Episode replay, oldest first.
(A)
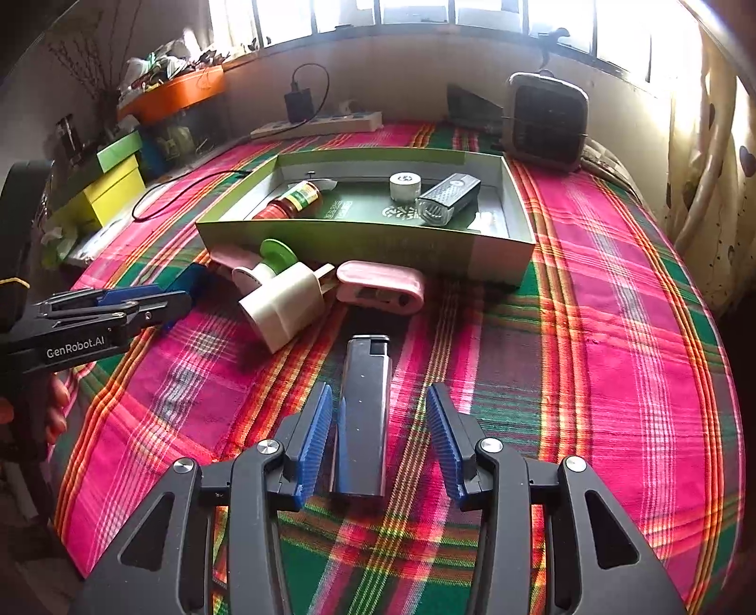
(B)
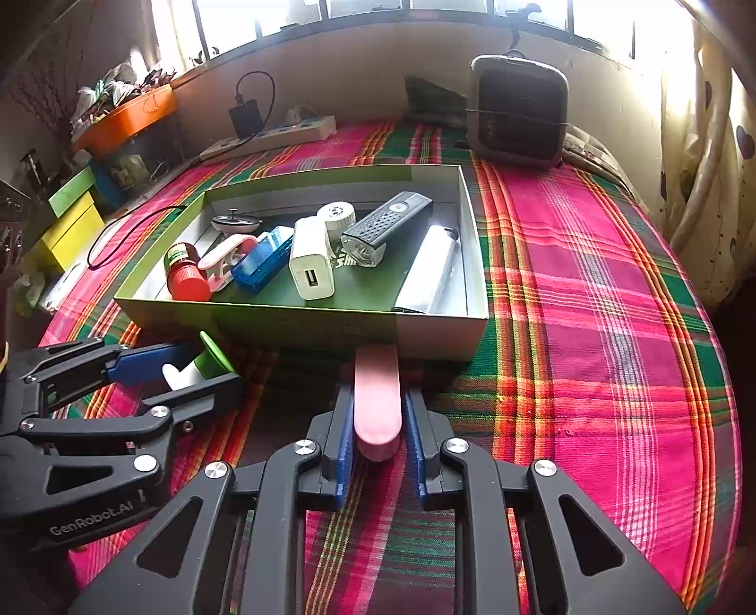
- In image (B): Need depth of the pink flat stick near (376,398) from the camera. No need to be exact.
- 104 millimeters, roughly.
